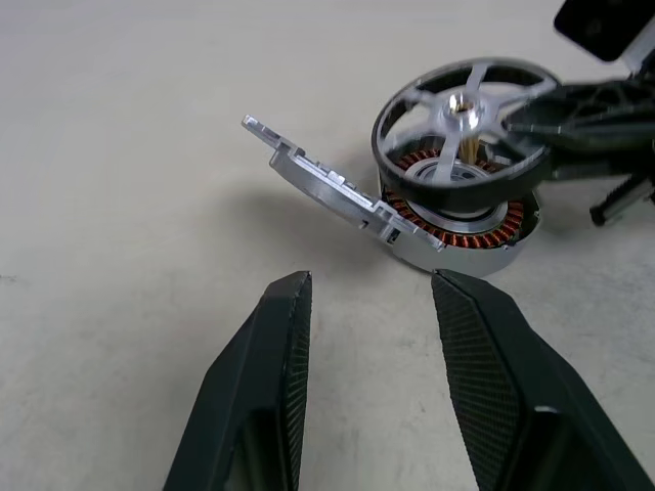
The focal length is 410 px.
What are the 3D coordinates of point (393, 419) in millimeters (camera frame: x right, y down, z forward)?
(27, 71, 163)

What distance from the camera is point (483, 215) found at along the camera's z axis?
198mm

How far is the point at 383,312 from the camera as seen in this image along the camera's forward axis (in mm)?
190

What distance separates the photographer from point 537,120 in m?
0.145

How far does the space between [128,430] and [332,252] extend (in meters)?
0.117

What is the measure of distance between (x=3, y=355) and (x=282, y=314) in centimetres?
16.9

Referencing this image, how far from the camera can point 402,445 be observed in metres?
0.157

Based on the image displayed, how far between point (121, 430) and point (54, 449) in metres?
0.025

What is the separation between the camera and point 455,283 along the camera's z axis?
89mm

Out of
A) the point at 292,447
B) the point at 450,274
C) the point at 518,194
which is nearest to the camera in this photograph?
the point at 292,447

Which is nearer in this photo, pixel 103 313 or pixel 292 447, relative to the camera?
pixel 292 447

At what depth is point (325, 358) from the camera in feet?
0.577

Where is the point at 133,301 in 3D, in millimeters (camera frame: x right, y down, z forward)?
(-91, 26, 189)

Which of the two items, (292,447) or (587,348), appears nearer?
(292,447)

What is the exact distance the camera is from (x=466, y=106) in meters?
0.164

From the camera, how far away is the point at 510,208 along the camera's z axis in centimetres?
20.2

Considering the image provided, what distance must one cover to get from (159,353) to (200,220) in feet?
0.230

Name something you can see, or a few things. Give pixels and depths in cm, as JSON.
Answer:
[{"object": "spoked rotor", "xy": [465, 124], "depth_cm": 16.0}, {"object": "motor housing", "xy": [461, 221], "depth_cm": 19.6}, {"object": "lid", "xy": [316, 178], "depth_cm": 14.4}]
